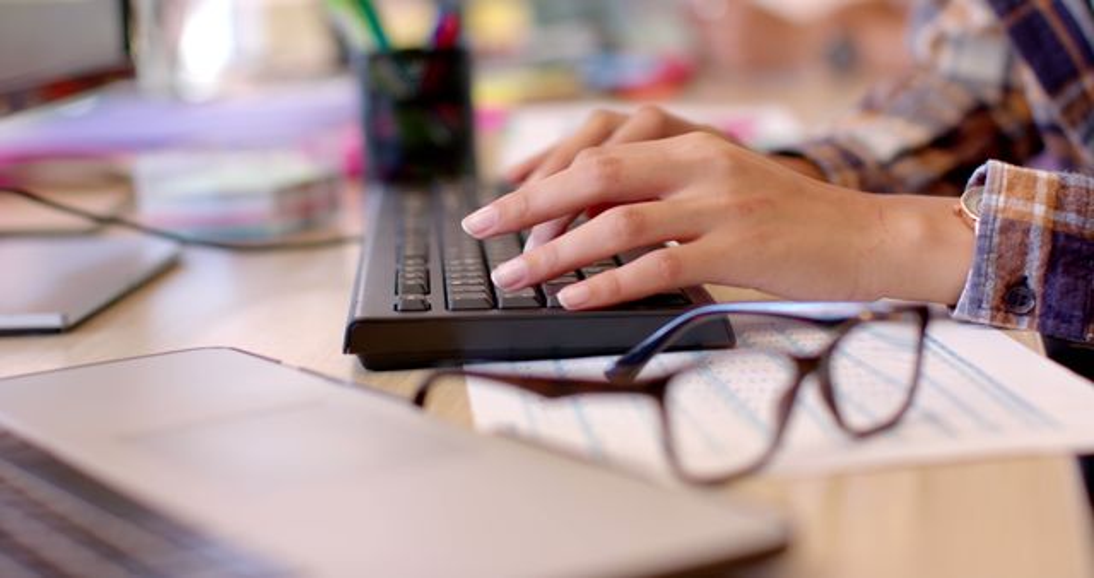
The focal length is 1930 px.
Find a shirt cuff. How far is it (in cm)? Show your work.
Position in the image: (1033, 253)
Edges: (1028, 170), (1038, 330)
Span in pixels = √((1038 - 1028)² + (330 - 170)²) = 160 px
True span ≈ 6.9 cm
Distance = focal length × true span / span in pixels = 1930 × 6.9 / 160 = 83.2 cm
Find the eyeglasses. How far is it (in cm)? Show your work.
Position in the image: (758, 380)
Edges: (419, 406), (922, 359)
Span in pixels = √((922 - 419)² + (406 - 359)²) = 505 px
True span ≈ 18.5 cm
Distance = focal length × true span / span in pixels = 1930 × 18.5 / 505 = 70.7 cm
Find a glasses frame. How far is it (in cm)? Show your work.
Position in the image: (696, 317)
Edges: (414, 404), (922, 353)
Span in pixels = √((922 - 414)² + (404 - 353)²) = 511 px
True span ≈ 19.0 cm
Distance = focal length × true span / span in pixels = 1930 × 19.0 / 511 = 71.8 cm
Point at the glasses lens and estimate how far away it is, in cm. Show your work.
Position in the image: (727, 409)
Edges: (682, 467), (771, 351)
Span in pixels = √((771 - 682)² + (467 - 351)²) = 146 px
True span ≈ 5.3 cm
Distance = focal length × true span / span in pixels = 1930 × 5.3 / 146 = 70.1 cm
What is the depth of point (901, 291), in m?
0.831
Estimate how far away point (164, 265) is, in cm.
99.6
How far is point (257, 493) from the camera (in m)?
0.604
